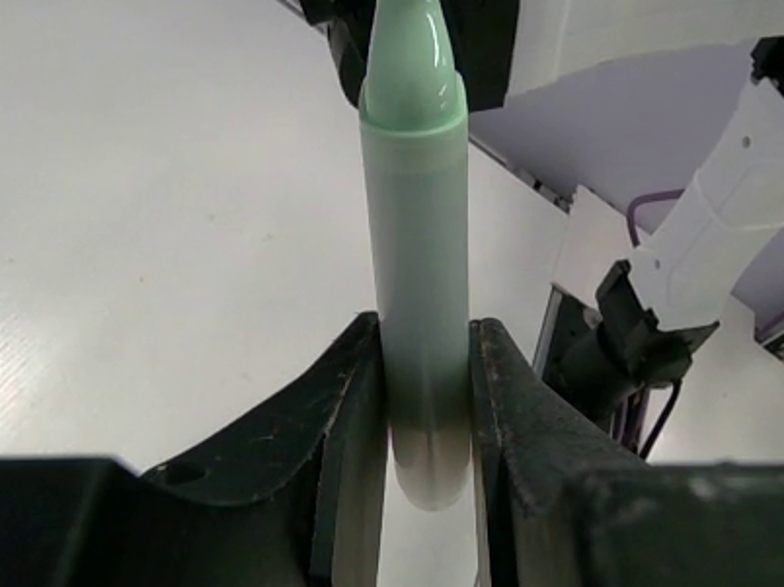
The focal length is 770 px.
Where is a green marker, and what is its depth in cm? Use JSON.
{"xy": [412, 104], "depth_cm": 10.1}
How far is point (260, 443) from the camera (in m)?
0.084
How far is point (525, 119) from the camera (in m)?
0.866
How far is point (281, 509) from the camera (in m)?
0.043
